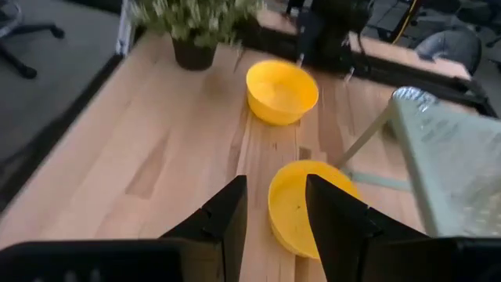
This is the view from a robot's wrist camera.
To center on the plant seen at [192, 23], the arm must translate left.
Per the wrist feed, pointing the jaws at the plant seen at [192, 23] needs a move up.
Depth-wise, along the approach, the plant seen at [192, 23] lies in front of the fingers by 26.1cm.
